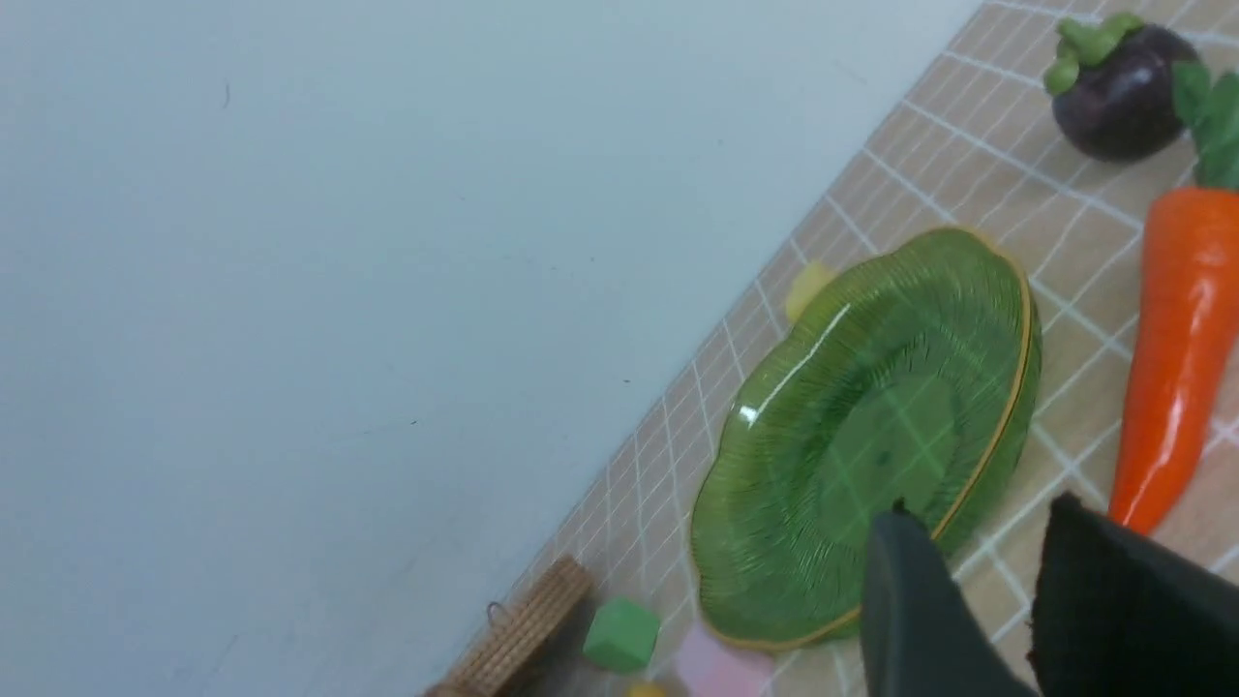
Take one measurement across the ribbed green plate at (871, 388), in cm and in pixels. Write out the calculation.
Real size ≈ 23.4 cm
Edge pixels: (717, 634), (1014, 263)
Size in the image = sqrt((1014 - 717)^2 + (634 - 263)^2) = 475 px
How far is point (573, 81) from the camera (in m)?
0.717
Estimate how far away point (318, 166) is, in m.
0.730
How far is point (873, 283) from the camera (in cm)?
52.7
